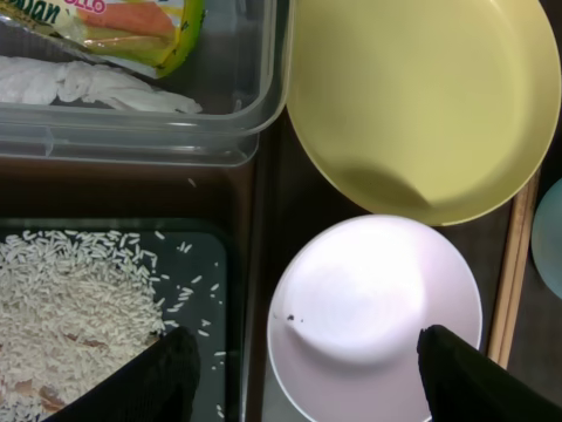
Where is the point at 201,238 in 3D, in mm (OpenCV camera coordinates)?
(-47, 17, 232)

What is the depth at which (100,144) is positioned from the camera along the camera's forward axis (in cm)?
22.3

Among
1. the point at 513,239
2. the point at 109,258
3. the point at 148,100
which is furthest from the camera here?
the point at 513,239

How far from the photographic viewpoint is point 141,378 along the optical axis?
70mm

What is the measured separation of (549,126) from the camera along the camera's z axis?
0.769ft

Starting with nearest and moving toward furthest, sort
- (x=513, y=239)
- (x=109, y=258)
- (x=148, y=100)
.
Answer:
(x=148, y=100)
(x=109, y=258)
(x=513, y=239)

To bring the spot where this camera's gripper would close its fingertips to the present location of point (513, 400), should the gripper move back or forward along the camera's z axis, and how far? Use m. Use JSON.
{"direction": "back", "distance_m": 0.039}

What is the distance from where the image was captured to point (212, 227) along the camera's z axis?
0.233 meters

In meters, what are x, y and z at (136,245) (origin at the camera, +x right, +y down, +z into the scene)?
(-0.084, 0.020, 0.228)

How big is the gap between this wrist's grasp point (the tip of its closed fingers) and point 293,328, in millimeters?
143

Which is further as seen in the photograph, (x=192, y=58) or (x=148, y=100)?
(x=192, y=58)

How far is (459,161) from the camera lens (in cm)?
25.0

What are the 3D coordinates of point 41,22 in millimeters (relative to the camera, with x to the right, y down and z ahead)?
(-126, -99, 207)

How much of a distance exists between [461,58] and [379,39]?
5.9 centimetres

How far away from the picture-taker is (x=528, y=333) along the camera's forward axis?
25.5 centimetres

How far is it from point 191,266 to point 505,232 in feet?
0.695

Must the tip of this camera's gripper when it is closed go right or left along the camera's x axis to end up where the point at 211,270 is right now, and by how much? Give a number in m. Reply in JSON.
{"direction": "left", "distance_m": 0.047}

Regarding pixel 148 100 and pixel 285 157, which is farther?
pixel 285 157

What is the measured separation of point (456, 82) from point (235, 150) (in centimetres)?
15.5

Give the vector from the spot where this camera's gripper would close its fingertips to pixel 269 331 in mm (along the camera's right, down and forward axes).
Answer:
(-11, 27, 98)

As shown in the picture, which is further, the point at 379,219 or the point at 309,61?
the point at 309,61

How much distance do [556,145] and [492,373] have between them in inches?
10.37

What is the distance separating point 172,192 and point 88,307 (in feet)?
0.261

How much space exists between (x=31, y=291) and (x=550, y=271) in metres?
0.318

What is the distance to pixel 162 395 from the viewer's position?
3.08 inches

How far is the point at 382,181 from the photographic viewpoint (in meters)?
0.244

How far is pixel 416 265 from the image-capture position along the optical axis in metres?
0.230
